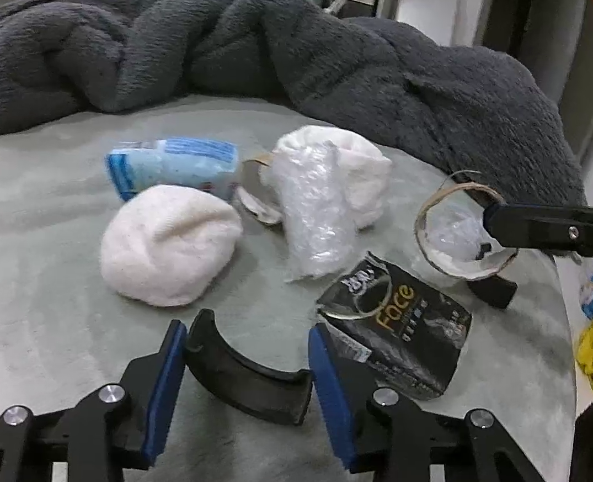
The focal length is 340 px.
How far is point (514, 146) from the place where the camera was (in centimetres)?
24.8

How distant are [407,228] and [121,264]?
7.51 inches

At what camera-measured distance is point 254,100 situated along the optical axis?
408 mm

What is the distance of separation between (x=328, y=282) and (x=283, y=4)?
1.016ft

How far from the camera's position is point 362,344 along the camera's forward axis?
141mm

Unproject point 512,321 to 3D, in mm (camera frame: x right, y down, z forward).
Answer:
(145, 51, 186)

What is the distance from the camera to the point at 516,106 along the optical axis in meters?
0.236

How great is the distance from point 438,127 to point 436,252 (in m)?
0.205

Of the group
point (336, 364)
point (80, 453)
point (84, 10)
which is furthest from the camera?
point (84, 10)

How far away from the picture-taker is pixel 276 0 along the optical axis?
306 millimetres

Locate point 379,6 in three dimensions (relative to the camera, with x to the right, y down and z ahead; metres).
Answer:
(0.569, -1.426, 1.681)

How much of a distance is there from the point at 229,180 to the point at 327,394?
12.4cm

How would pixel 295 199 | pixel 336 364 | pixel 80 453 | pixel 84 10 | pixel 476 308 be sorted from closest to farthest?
pixel 80 453 → pixel 336 364 → pixel 295 199 → pixel 476 308 → pixel 84 10

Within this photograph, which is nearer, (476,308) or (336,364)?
(336,364)

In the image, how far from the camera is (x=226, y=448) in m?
0.108

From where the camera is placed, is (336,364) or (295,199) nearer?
(336,364)

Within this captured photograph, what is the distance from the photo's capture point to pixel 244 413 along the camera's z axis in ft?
0.392

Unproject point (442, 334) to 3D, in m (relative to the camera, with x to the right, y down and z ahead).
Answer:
(0.070, 0.043, 0.145)

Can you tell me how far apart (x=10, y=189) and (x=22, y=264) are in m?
0.092

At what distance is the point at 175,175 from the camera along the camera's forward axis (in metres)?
0.167

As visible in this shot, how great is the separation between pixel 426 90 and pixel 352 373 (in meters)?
0.325

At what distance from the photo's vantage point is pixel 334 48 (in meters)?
0.345

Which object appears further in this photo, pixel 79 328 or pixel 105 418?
pixel 79 328
